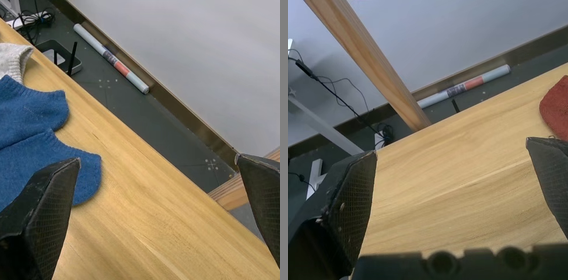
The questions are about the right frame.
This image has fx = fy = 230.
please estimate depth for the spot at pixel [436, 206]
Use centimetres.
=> 26.2 cm
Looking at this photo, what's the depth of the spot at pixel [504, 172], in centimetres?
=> 24.7 cm
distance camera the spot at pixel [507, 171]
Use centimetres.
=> 24.7 cm
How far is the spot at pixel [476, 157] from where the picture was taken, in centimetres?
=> 27.3 cm
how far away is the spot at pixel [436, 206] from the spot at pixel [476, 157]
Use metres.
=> 0.074 m
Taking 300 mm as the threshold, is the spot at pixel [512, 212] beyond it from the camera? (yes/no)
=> No
